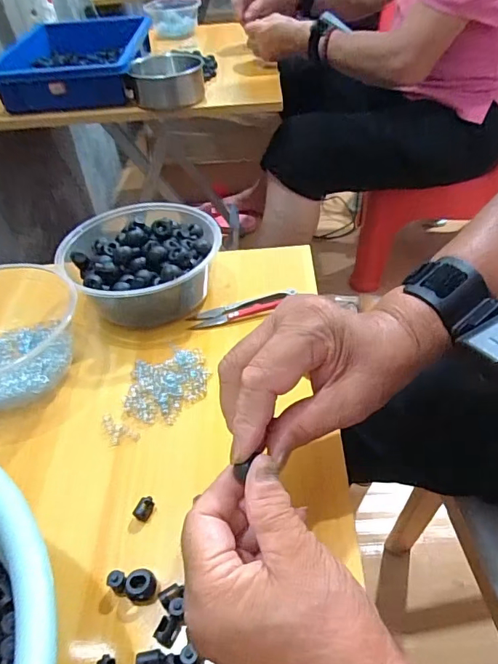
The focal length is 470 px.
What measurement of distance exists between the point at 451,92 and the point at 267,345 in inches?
35.27

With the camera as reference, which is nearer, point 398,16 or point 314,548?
point 314,548

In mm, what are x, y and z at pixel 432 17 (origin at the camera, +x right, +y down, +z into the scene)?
(302, -506, 821)

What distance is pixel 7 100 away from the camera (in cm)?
87.8

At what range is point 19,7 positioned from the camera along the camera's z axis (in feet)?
3.690

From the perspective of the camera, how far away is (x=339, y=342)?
240 millimetres

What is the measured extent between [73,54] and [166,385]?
1001 mm

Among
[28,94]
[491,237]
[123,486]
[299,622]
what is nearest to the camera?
[299,622]

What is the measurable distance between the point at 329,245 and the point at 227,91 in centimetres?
63.6

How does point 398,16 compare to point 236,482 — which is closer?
point 236,482

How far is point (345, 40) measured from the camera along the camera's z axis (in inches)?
34.70

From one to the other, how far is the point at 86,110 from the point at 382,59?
0.520 metres

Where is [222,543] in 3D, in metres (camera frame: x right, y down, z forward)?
(-0.013, 0.101, 0.213)

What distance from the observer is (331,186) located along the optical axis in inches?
40.05

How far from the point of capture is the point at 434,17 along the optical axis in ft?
2.689

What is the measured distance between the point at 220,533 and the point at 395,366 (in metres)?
0.130

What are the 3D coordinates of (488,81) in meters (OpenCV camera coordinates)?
(0.444, -0.455, 0.907)

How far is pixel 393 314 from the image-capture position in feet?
0.917

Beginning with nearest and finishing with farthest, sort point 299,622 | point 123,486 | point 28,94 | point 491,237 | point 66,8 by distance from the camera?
point 299,622, point 491,237, point 123,486, point 28,94, point 66,8

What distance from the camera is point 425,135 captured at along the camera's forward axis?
37.21 inches

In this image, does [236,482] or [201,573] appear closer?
[201,573]

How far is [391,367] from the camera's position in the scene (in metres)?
0.256

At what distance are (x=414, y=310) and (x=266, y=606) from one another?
0.598 feet
